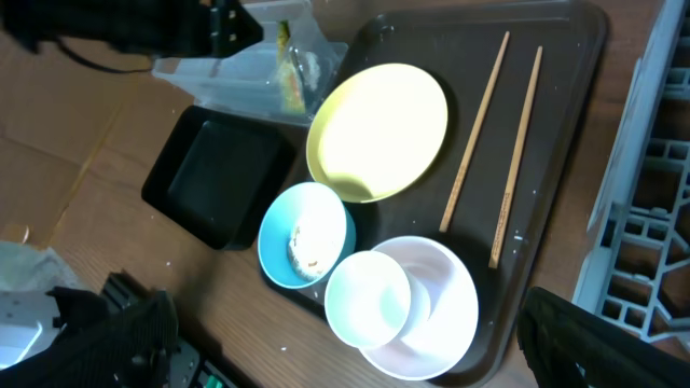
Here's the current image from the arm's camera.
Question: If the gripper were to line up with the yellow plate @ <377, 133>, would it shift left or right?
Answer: right

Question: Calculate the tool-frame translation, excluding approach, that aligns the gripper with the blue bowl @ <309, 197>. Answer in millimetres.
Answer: 40 millimetres to the left, then 108 millimetres down

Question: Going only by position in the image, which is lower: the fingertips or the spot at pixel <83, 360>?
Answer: the spot at pixel <83, 360>

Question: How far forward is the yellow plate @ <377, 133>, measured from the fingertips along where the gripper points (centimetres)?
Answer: 34.9 centimetres

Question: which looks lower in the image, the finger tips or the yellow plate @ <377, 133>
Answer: the finger tips

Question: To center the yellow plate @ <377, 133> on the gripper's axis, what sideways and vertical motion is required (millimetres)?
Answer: 42 millimetres to the right, then 41 millimetres down

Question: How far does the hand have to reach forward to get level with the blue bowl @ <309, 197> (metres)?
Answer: 0.306 metres

